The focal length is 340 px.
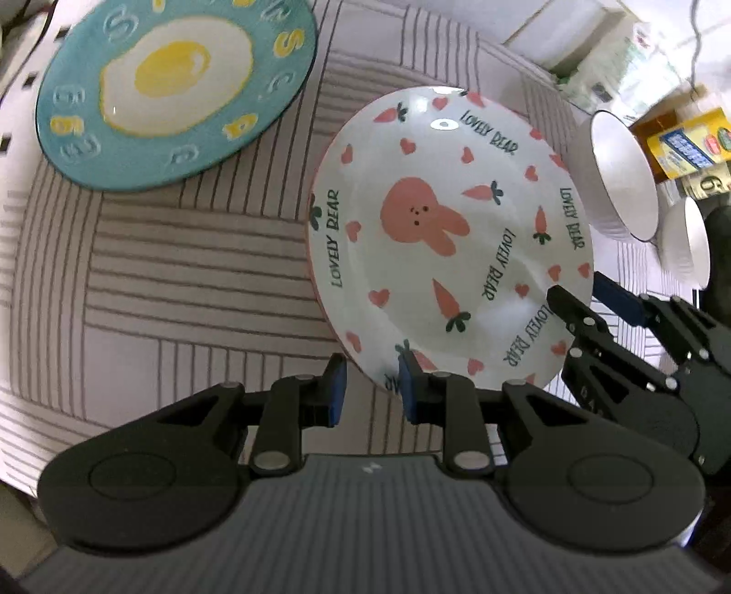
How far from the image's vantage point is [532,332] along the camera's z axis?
0.200 meters

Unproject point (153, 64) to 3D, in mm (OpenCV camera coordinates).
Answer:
(-147, -150, 163)

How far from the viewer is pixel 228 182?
7.13 inches

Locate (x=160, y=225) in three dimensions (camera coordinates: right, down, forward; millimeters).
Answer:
(-119, -34, 168)

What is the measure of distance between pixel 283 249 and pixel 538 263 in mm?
166

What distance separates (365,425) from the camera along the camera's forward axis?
0.195 meters

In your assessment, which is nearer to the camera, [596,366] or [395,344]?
[596,366]

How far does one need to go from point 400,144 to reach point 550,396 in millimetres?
158

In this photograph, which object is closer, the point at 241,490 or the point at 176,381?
the point at 241,490

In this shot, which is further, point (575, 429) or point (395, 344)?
point (395, 344)

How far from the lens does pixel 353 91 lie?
209 millimetres

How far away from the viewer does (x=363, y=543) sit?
40mm

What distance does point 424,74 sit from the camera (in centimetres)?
22.7

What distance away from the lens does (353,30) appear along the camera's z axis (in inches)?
8.37

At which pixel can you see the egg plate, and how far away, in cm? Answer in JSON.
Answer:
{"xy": [176, 92], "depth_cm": 16.8}

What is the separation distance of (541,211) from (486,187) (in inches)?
1.80

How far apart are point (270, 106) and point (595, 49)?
1.068 feet

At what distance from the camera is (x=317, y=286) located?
14.8cm

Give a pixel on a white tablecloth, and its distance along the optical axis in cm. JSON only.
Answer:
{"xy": [183, 274], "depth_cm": 17.0}
